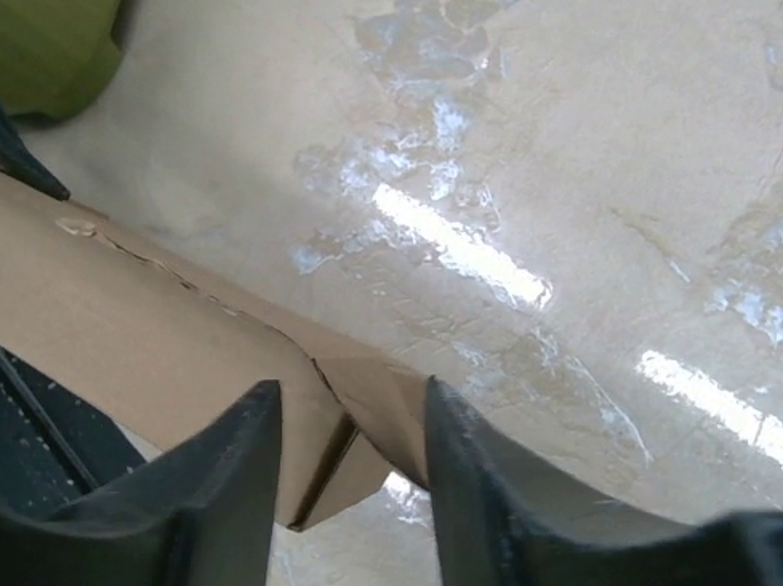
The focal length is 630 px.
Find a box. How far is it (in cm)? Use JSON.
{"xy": [157, 340], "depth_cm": 18.0}
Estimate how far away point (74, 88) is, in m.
0.42
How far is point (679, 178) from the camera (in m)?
0.26
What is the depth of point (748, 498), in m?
0.22
